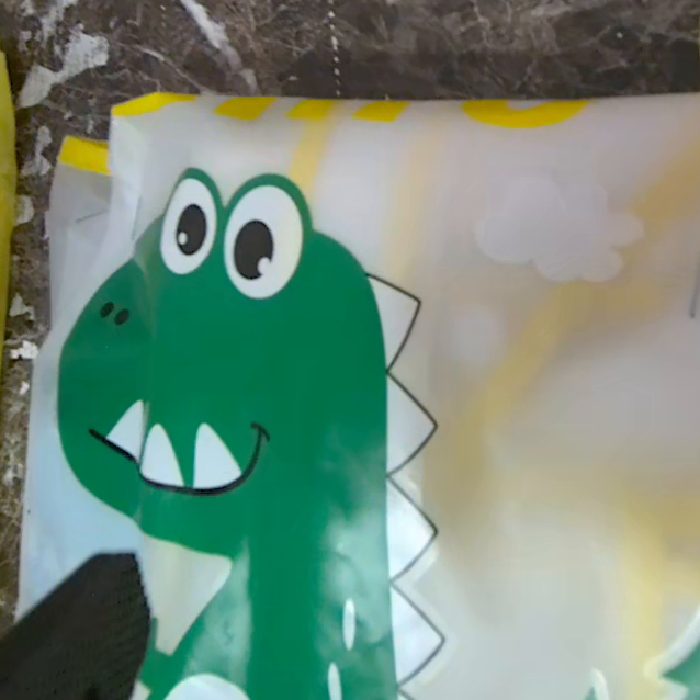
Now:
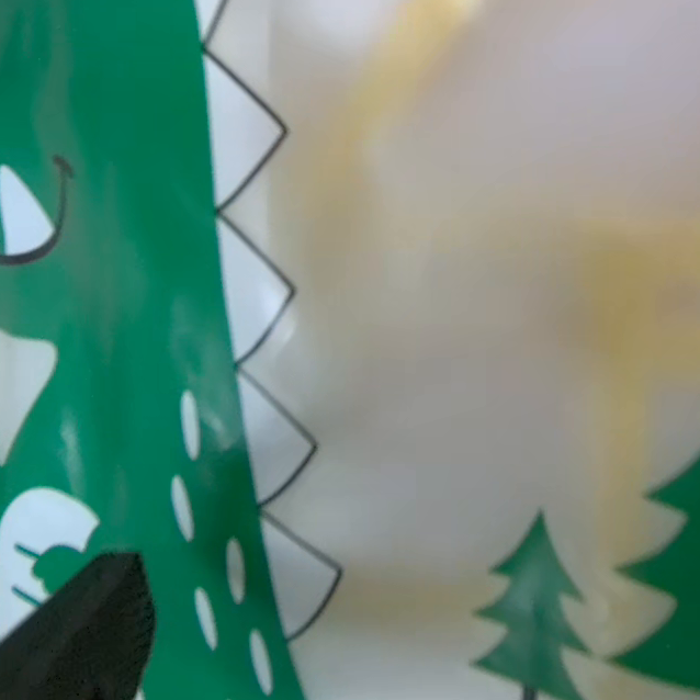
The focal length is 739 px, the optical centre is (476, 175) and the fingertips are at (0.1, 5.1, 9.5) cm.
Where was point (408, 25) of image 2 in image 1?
[513, 363]
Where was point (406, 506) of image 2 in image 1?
[503, 684]
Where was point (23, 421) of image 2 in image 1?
[194, 619]
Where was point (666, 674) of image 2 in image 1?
out of view
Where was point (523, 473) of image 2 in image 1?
[581, 660]
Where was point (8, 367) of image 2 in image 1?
[183, 574]
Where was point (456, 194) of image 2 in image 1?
[534, 460]
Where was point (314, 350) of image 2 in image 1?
[448, 572]
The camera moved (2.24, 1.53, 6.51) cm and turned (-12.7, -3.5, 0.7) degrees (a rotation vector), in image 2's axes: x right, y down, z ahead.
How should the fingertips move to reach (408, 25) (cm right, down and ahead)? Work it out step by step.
Match in image 1: (513, 363)
Lens distortion: small, but non-square pixels can throw off triangulation
Depth ≈ 8.6 cm
Right of the camera = (x - centre x) · depth / focal length = (408 - 476) · 8.6 / 739 = -0.8 cm
Down from the camera = (y - centre y) · depth / focal length = (25 - 175) · 8.6 / 739 = -1.7 cm
Offset = (right, down, depth) - fingertips = (-0.8, -1.7, 8.6) - (0.1, 5.1, 9.5) = (-0.9, -6.8, -0.9) cm
Between the fingers? no
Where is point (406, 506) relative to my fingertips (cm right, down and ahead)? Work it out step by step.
Match in image 1: (503, 684)
Lens distortion: small
Without the rotation = (503, 684) rotated by (12.7, 3.5, -0.7) degrees = (548, 472)
Disparity in x = 548 - 406 = 142 px
Pixels from centre = 548 - 476 = 72 px
Depth = (focal length · move right - pixels from centre · move ahead) / disparity = (739 · 2.24 - 72 · 6.51) / 142 = (1655.36 - 468.72) / 142 = 1186.64 / 142 = 8.4 cm
Right of the camera ≈ -0.8 cm
Down from the camera ≈ 3.5 cm
Offset = (right, down, depth) - fingertips = (-0.8, 3.5, 8.4) - (0.1, 5.1, 9.5) = (-0.9, -1.6, -1.1) cm
Between the fingers? no
